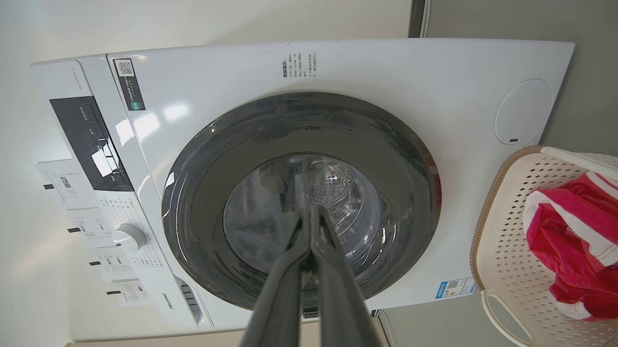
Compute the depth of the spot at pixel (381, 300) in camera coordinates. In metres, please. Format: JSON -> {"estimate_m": 0.599}
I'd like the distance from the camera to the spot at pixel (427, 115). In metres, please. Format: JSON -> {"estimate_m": 0.379}
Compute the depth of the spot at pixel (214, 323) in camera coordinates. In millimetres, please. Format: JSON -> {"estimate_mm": 576}
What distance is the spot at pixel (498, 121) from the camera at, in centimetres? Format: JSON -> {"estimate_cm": 39.5}
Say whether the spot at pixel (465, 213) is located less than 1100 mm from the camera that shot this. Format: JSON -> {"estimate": true}
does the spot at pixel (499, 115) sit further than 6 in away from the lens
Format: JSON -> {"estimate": true}
